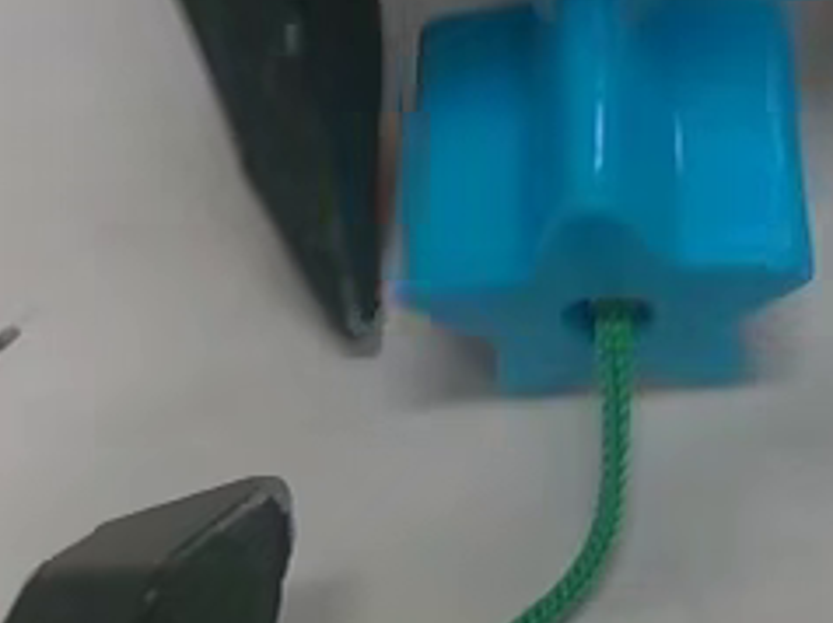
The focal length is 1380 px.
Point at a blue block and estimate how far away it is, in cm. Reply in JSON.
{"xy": [610, 197], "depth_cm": 10.1}
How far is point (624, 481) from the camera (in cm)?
12.0
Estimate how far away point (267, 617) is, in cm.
9.1
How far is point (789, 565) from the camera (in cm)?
11.6
